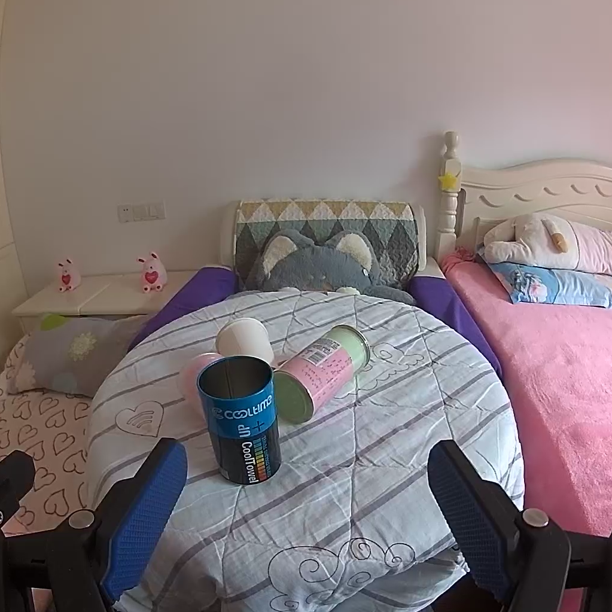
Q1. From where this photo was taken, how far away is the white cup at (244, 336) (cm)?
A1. Roughly 46.4 cm

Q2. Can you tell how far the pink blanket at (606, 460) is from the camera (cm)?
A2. Roughly 48.7 cm

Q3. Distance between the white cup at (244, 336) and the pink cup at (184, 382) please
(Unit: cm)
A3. Roughly 9.9 cm

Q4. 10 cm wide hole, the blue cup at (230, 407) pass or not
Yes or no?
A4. Yes

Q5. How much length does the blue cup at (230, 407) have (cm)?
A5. Roughly 12.1 cm

